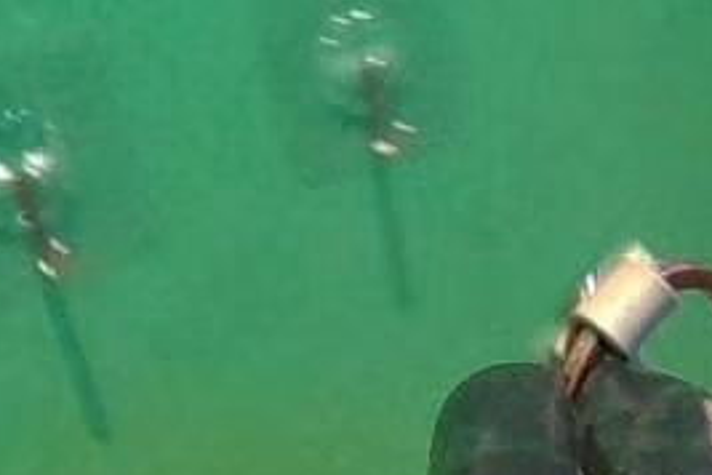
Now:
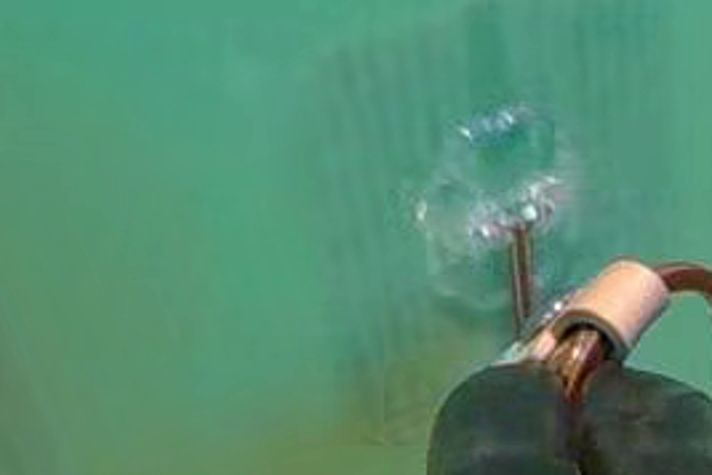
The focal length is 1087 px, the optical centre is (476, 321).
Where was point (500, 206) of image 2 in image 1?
[9, 167]
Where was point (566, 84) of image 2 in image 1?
[44, 99]
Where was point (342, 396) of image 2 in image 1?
out of view
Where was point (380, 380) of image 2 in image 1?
out of view
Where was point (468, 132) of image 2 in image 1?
out of view
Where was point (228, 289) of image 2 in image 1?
out of view
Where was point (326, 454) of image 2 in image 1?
out of view
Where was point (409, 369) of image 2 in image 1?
out of view
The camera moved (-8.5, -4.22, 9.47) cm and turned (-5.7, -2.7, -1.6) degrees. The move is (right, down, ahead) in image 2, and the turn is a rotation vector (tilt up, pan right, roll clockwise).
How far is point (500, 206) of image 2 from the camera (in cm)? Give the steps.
Same point in image 1: (9, 167)
Lens distortion: small
Without the rotation = (9, 167) rotated by (5.7, 2.7, 1.6) degrees = (66, 46)
Parallax in x = 66 - 500 = -434 px
Pixels from centre = 66 - 476 = -410 px
Depth = (focal length * move right - pixels from centre * move ahead) / parallax = (1087 * (-8.5) - (-410) * 9.47) / (-434) = (-9239.5 - (-3882.7)) / (-434) = -5356.8 / (-434) = 12.3 cm
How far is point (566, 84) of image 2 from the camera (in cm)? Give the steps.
Same point in image 1: (44, 99)
Lens distortion: small
Without the rotation = (44, 99) rotated by (5.7, 2.7, 1.6) degrees = (100, -23)
Parallax in x = 100 - 566 = -466 px
Pixels from centre = 100 - 476 = -376 px
Depth = (focal length * move right - pixels from centre * move ahead) / parallax = (1087 * (-8.5) - (-376) * 9.47) / (-466) = (-9239.5 - (-3560.72)) / (-466) = -5678.78 / (-466) = 12.2 cm
